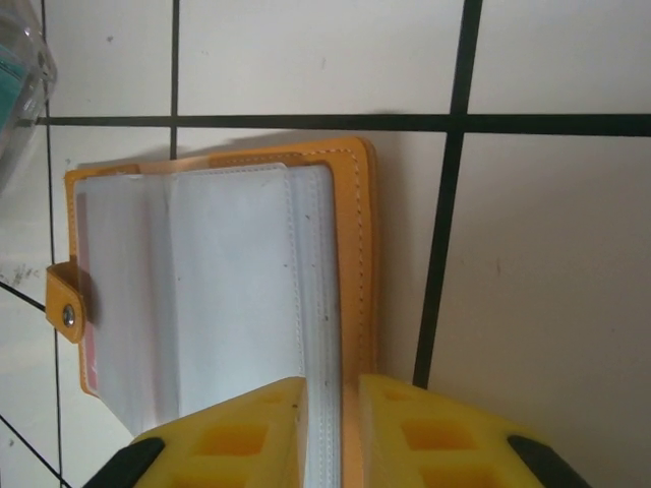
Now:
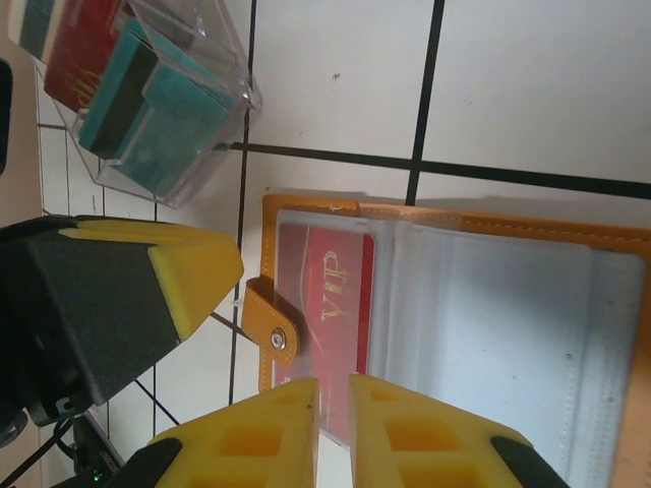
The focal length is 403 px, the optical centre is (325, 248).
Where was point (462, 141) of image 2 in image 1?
[204, 92]
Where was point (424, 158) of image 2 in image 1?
[179, 113]
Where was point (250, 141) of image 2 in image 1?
[52, 115]
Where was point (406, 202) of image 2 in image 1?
[170, 158]
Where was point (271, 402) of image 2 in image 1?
on the gripper
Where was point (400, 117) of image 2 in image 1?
[159, 75]
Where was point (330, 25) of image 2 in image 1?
out of view
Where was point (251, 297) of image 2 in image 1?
[50, 274]
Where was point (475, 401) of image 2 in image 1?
[222, 344]
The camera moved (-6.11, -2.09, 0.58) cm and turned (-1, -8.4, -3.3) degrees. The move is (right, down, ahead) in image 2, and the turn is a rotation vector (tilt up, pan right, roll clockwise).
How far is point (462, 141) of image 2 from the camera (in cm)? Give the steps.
Match in image 1: (204, 92)
Lens distortion: small
With the camera's turn undone = (204, 92) rotated by (1, 8.4, 3.3) degrees = (275, 84)
Disparity in x = 275 - 462 = -187 px
Pixels from centre = 275 - 325 = -50 px
Depth = (focal length · move right - pixels from centre · move ahead) / disparity = (403 · (-6.11) - (-50) · 0.58) / (-187) = (-2462.33 - (-29)) / (-187) = -2433.33 / (-187) = 13.0 cm
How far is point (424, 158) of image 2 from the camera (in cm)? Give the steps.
Match in image 1: (179, 113)
Lens distortion: small
With the camera's turn undone = (179, 113) rotated by (1, 8.4, 3.3) degrees = (250, 104)
Disparity in x = 250 - 424 = -174 px
Pixels from centre = 250 - 325 = -75 px
Depth = (focal length · move right - pixels from centre · move ahead) / disparity = (403 · (-6.11) - (-75) · 0.58) / (-174) = (-2462.33 - (-43.5)) / (-174) = -2418.83 / (-174) = 13.9 cm
